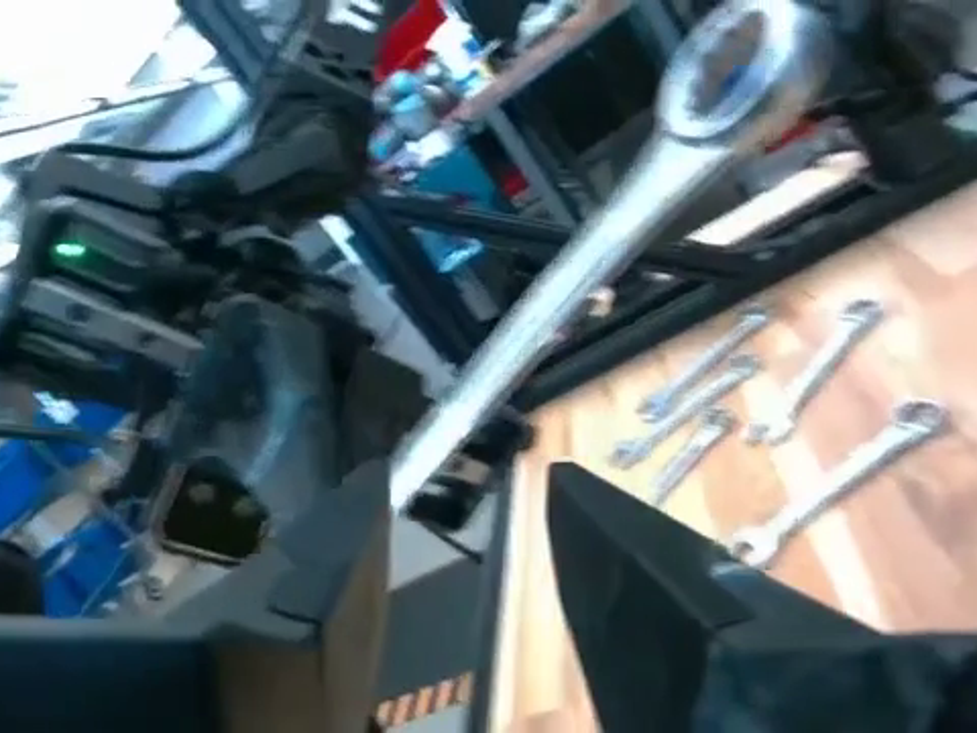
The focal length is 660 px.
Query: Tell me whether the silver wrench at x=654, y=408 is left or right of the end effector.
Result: right
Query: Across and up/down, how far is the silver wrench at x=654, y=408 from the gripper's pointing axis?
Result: right by 16.8 centimetres, then down by 14.1 centimetres
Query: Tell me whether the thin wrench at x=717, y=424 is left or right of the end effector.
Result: right
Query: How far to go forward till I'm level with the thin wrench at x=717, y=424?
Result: around 29.0 centimetres
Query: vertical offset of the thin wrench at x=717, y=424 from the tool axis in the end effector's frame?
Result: down by 12.7 centimetres
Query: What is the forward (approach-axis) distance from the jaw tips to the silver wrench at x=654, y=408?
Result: around 34.8 centimetres
